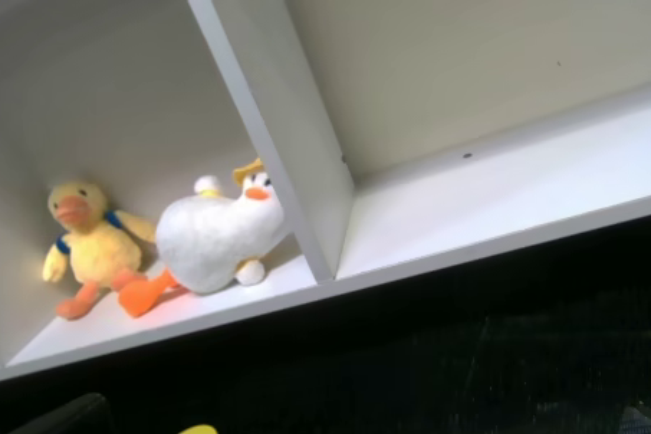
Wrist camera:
axial distance tip to the white plush duck at [217, 232] (centimeters) = 23.7
the white plush duck at [217, 232] offset from gripper (L/R) (centimeters) = left 9.2
left or right from the jaws to the yellow plush duck at [97, 245] = left
forward TCP travel left to the yellow plush duck at [97, 245] (centimeters) = 32.3
